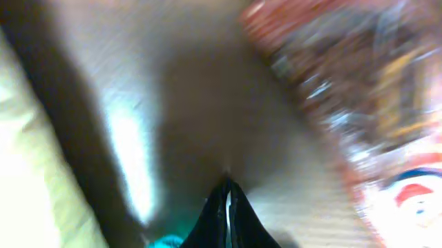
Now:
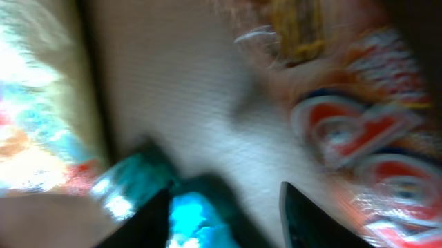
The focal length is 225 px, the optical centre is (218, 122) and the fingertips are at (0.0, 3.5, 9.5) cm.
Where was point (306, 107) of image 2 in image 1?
[394, 188]
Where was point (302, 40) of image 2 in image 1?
[402, 123]
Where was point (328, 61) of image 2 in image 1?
[427, 143]
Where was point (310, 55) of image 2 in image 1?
[408, 137]
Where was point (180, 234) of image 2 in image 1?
out of view
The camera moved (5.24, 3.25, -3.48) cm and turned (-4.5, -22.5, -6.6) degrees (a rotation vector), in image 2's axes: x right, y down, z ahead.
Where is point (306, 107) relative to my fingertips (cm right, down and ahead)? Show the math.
Match in image 1: (394, 188)
Lens distortion: small
Without the rotation = (394, 188) rotated by (4.5, 22.5, 6.6) degrees = (587, 237)
Shift in x = 587 - 306 = 281 px
Pixels from centre = 587 - 218 = 369 px
Depth = (focal length · move right - pixels from centre · move ahead) / shift = (225 · 5.24 - 369 · (-3.48)) / 281 = (1179 - (-1284.12)) / 281 = 2463.12 / 281 = 8.8 cm
Right of the camera = (x - centre x) · depth / focal length = (306 - 218) · 8.8 / 225 = 3.4 cm
Down from the camera = (y - centre y) · depth / focal length = (107 - 122) · 8.8 / 225 = -0.6 cm
Offset = (right, down, depth) - fingertips = (3.4, -0.6, 8.8) - (0.0, 3.5, 9.5) = (3.4, -4.1, -0.7) cm
If I closed now, would that point be between the fingertips? no
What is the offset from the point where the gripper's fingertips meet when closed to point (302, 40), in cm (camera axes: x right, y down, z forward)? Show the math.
Match in image 1: (402, 123)
Lens distortion: small
Without the rotation = (402, 123) rotated by (4.5, 22.5, 6.6) degrees = (635, 142)
Shift in x = 635 - 302 = 333 px
Pixels from centre = 635 - 218 = 417 px
Depth = (focal length · move right - pixels from centre · move ahead) / shift = (225 · 5.24 - 417 · (-3.48)) / 333 = (1179 - (-1451.16)) / 333 = 2630.16 / 333 = 7.9 cm
Right of the camera = (x - centre x) · depth / focal length = (302 - 218) · 7.9 / 225 = 2.9 cm
Down from the camera = (y - centre y) · depth / focal length = (40 - 122) · 7.9 / 225 = -2.9 cm
Offset = (right, down, depth) - fingertips = (2.9, -2.9, 7.9) - (0.0, 3.5, 9.5) = (2.9, -6.4, -1.6) cm
If I closed now, would that point be between the fingertips? no
